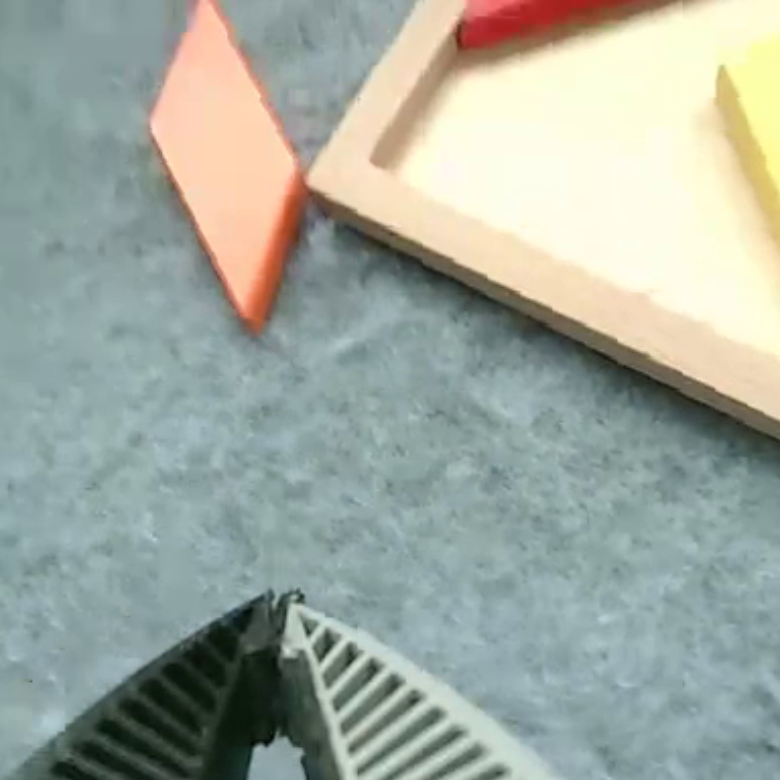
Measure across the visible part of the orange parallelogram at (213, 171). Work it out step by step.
Physical size ≈ 2.5 cm
Edge pixels: (175, 190), (285, 138)
Size in pixels = √((285 − 175)² + (190 − 138)²) = 122 px
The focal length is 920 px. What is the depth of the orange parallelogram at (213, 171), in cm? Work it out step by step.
Depth = focal length × physical size / size in pixels = 920 × 2.5 / 122 = 18.9 cm
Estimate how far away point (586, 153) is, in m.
0.178
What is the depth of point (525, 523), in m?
0.169
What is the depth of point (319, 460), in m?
0.182
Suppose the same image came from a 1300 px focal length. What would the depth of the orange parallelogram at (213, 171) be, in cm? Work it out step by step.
Depth = focal length × physical size / size in pixels = 1300 × 2.5 / 122 = 26.6 cm
